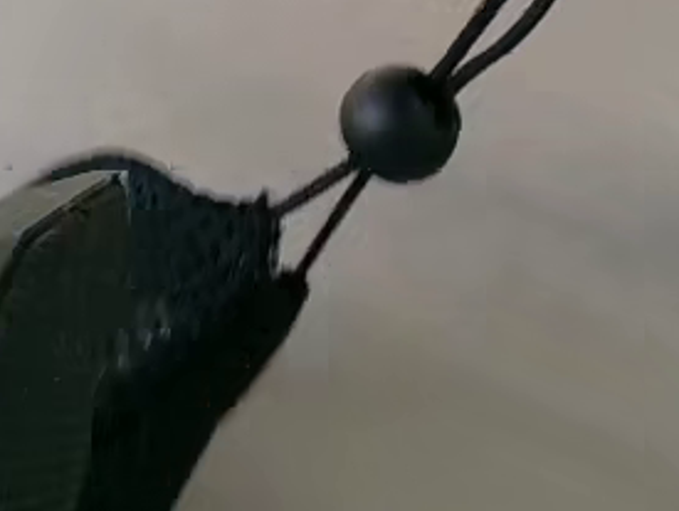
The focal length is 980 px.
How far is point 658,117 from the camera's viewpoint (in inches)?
13.53

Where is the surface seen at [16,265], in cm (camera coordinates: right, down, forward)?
(-2.5, 0.1, 7.5)

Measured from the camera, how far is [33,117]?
25.4 centimetres

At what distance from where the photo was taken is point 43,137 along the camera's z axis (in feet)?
0.821

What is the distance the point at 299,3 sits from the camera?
328mm

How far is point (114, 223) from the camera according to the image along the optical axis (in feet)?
0.320

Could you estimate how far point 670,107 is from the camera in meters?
0.353

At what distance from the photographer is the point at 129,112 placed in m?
0.266

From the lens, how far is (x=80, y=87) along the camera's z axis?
0.267 meters

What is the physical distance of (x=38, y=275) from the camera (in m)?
0.078
